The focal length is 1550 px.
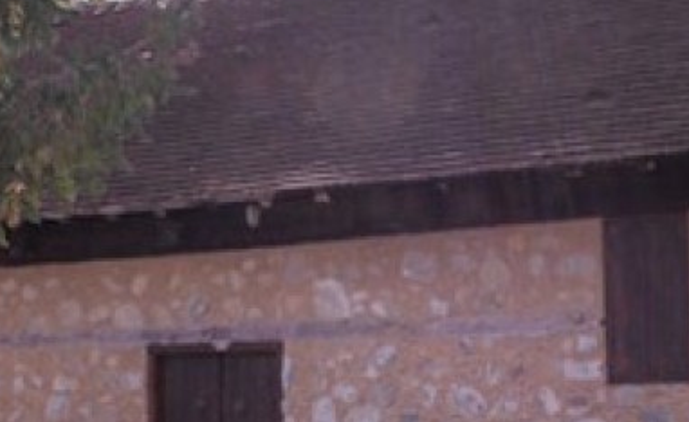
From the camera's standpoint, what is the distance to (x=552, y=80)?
11320 millimetres

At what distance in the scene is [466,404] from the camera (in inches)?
423

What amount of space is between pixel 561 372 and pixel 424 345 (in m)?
1.05

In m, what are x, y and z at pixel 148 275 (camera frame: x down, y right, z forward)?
(0.51, -1.55, 12.29)

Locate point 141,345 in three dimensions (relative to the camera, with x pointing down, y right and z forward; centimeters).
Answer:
(106, -160, 1222)

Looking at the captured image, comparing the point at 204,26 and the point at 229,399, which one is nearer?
the point at 229,399

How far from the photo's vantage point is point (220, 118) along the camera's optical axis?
1300 cm

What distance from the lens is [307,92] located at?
12.8 meters

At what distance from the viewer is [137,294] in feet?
40.4

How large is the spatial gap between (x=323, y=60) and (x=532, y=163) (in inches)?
142

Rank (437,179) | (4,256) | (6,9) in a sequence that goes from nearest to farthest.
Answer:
(6,9), (437,179), (4,256)

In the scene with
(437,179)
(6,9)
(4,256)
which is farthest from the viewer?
(4,256)

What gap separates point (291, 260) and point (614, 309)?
8.45ft

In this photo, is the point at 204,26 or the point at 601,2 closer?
the point at 601,2

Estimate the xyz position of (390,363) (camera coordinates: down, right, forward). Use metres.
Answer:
(1.09, 0.33, 11.10)

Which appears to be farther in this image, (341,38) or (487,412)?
(341,38)

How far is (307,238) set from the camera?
37.7 feet

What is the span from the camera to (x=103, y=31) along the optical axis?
15.8m

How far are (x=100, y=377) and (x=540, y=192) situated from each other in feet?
13.2

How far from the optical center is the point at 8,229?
1282 cm

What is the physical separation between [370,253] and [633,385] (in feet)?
7.17

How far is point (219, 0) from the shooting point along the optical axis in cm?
1538

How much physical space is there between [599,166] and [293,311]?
2.80m
